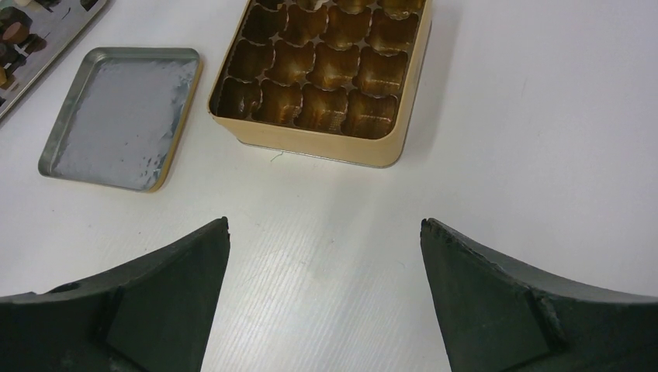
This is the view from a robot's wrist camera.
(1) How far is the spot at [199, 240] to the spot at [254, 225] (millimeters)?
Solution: 218 millimeters
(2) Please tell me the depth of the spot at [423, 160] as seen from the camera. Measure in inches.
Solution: 12.1 inches
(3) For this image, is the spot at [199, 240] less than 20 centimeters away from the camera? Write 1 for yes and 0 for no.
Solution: 1
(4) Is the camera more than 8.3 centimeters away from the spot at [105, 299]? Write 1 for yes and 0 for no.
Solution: 0
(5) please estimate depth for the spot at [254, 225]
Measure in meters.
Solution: 0.328 meters
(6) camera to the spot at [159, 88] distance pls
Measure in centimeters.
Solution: 41.0 centimeters
